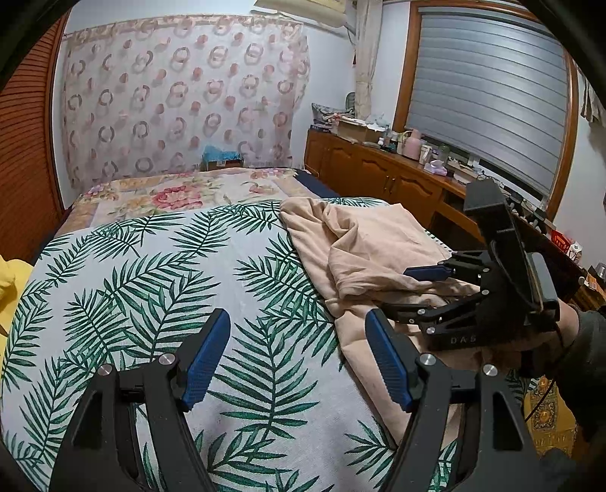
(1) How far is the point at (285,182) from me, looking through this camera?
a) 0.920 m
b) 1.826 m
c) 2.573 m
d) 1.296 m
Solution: d
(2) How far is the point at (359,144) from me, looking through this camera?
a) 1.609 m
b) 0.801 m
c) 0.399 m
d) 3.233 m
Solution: a
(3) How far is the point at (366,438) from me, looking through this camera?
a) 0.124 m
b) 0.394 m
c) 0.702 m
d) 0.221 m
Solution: a
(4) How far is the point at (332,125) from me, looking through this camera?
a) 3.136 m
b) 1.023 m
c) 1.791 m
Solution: c
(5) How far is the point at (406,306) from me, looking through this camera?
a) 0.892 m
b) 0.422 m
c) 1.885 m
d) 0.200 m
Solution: d
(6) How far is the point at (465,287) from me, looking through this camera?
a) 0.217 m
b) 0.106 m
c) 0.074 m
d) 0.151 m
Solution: a
